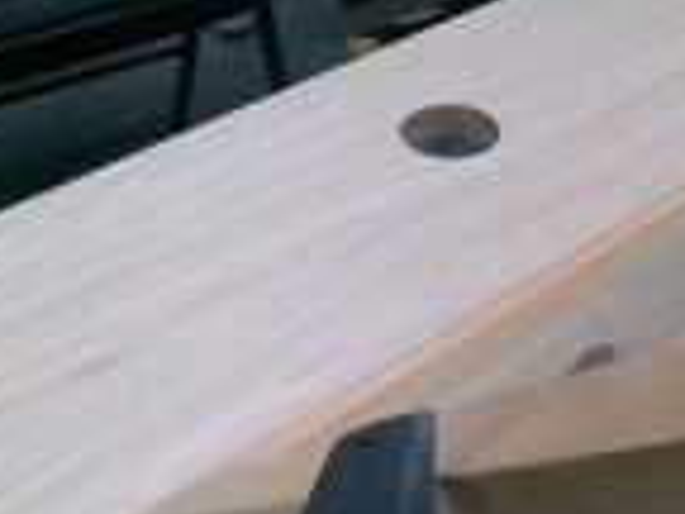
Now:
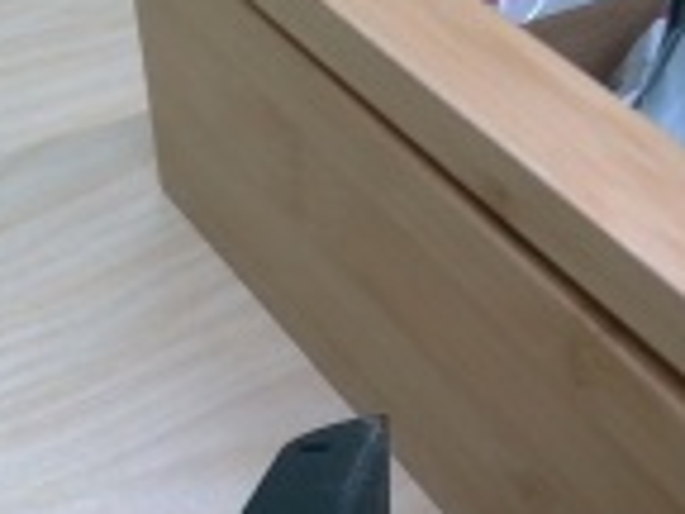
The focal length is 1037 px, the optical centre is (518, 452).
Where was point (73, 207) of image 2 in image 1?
out of view
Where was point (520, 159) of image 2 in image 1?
out of view
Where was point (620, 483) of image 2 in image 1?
out of view
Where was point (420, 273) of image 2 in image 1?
out of view
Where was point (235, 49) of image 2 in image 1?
out of view
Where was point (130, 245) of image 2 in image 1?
out of view
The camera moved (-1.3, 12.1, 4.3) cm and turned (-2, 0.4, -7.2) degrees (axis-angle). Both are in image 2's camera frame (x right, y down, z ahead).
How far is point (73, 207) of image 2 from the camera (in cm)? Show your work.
In image 1: out of view, so can't triangulate
Depth by eye ≈ 25.5 cm
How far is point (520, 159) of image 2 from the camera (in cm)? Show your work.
In image 1: out of view, so can't triangulate
Depth by eye ≈ 14.4 cm
